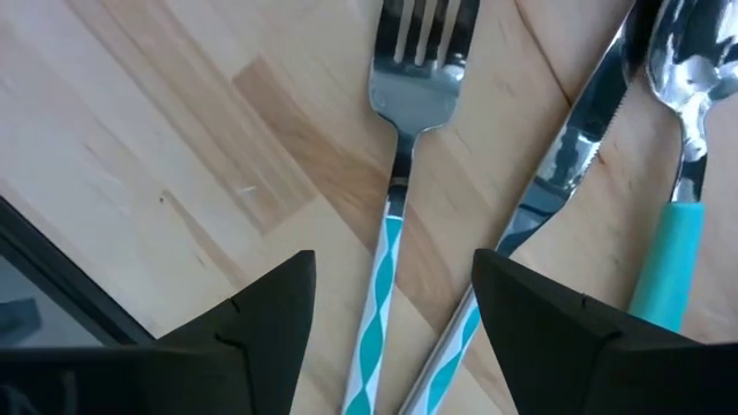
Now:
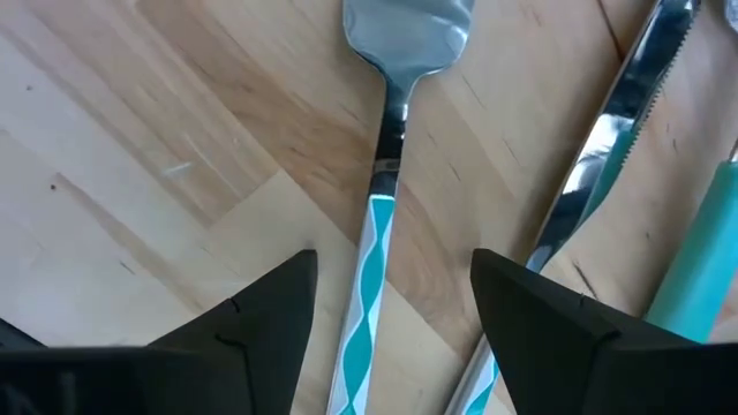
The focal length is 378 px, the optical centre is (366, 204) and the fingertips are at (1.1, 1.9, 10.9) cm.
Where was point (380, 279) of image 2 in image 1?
[390, 282]
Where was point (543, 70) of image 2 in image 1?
[515, 123]
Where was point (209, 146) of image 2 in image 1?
[270, 175]
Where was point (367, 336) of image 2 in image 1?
[379, 330]
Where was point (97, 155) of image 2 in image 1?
[193, 178]
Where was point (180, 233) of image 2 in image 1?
[242, 238]
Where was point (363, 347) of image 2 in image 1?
[376, 340]
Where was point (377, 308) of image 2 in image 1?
[387, 306]
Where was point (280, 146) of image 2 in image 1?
[320, 177]
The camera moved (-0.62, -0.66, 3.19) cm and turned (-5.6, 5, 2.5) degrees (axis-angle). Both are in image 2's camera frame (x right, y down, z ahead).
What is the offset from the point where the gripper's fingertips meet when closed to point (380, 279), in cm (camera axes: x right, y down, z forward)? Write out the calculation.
In image 1: (390, 282)
Lens distortion: small
Corrected for the turn = (390, 282) rotated by (5.6, -5, -2.5) degrees = (359, 244)
Disparity in y = 244 − 279 = -35 px
Pixels from centre = 244 − 204 = 40 px
Depth = (focal length × move down − pixels from centre × move ahead) ÷ disparity = (378 × (-0.66) − 40 × 3.19) ÷ (-35) = (-249.48 − 127.6) ÷ (-35) = -377.08 ÷ (-35) = 10.8 cm
Right of the camera = (x − centre x) × depth ÷ focal length = (380 − 366) × 10.8 ÷ 378 = 0.4 cm
Down from the camera = (y − centre y) × depth ÷ focal length = (279 − 204) × 10.8 ÷ 378 = 2.1 cm
Offset = (right, down, depth) − fingertips = (0.4, 2.1, 10.8) − (1.1, 1.9, 10.9) = (-0.7, 0.2, -0.1) cm
Would closing now pinch that exact spot? yes
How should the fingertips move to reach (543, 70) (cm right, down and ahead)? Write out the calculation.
In image 1: (515, 123)
Lens distortion: small
Corrected for the turn = (515, 123) rotated by (5.6, -5, -2.5) degrees = (477, 81)
Disparity in x = 477 − 543 = -66 px
Pixels from centre = 477 − 366 = 111 px
Depth = (focal length × move right − pixels from centre × move ahead) ÷ disparity = (378 × (-0.62) − 111 × 3.19) ÷ (-66) = (-234.36 − 354.09) ÷ (-66) = -588.45 ÷ (-66) = 8.9 cm
Right of the camera = (x − centre x) × depth ÷ focal length = (543 − 366) × 8.9 ÷ 378 = 4.2 cm
Down from the camera = (y − centre y) × depth ÷ focal length = (70 − 204) × 8.9 ÷ 378 = -3.2 cm
Offset = (right, down, depth) − fingertips = (4.2, -3.2, 8.9) − (1.1, 1.9, 10.9) = (3.1, -5.1, -2.0) cm
Would closing now pinch that exact spot? no
